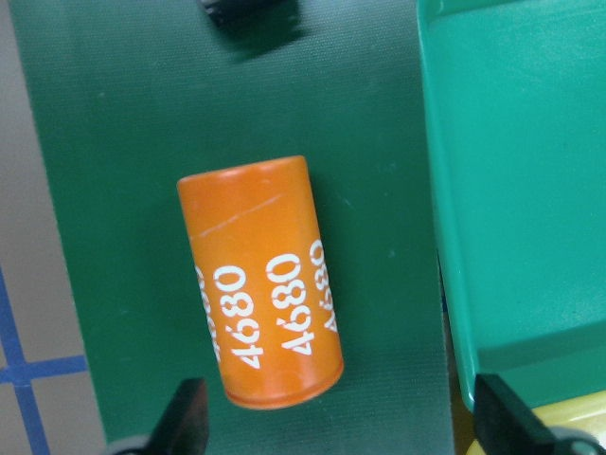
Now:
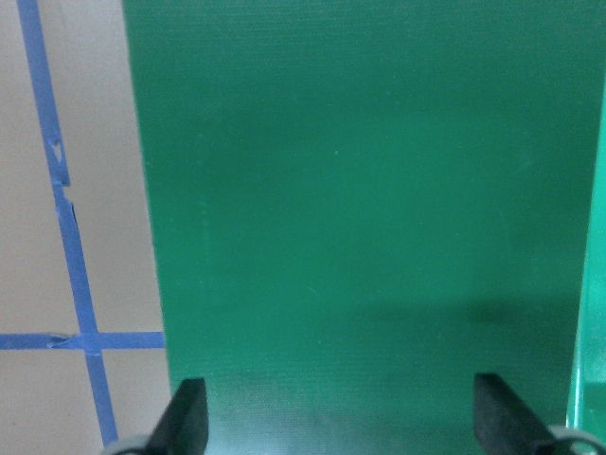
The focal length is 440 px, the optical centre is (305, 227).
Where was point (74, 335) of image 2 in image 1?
[2, 368]
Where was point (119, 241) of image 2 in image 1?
[40, 269]
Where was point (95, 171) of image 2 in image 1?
[11, 204]
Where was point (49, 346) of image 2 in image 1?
out of view
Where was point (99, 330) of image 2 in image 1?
[27, 360]
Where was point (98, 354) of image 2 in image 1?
[28, 384]
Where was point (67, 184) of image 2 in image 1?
out of view
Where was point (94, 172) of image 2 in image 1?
[10, 205]
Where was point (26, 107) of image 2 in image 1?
out of view
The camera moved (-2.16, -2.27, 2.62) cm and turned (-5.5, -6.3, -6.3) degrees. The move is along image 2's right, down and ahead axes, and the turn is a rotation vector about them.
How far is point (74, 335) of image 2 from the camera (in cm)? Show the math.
Match in image 1: (2, 368)
Lens distortion: small
Corrected for the turn = (2, 368) rotated by (5.5, 6.3, 6.3) degrees = (64, 287)
Shift in y = 287 - 335 = -48 px
Pixels from centre = 287 - 227 = 60 px
Depth = (focal length * move down - pixels from centre * move ahead) / shift = (440 * (-2.27) - 60 * 2.62) / (-48) = (-998.8 - 157.2) / (-48) = -1156 / (-48) = 24.1 cm
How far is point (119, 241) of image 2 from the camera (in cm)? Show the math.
Match in image 1: (40, 269)
Lens distortion: small
Corrected for the turn = (40, 269) rotated by (5.5, 6.3, 6.3) degrees = (102, 200)
Shift in y = 200 - 241 = -41 px
Pixels from centre = 200 - 227 = -27 px
Depth = (focal length * move down - pixels from centre * move ahead) / shift = (440 * (-2.27) - (-27) * 2.62) / (-41) = (-998.8 - (-70.74)) / (-41) = -928.06 / (-41) = 22.6 cm
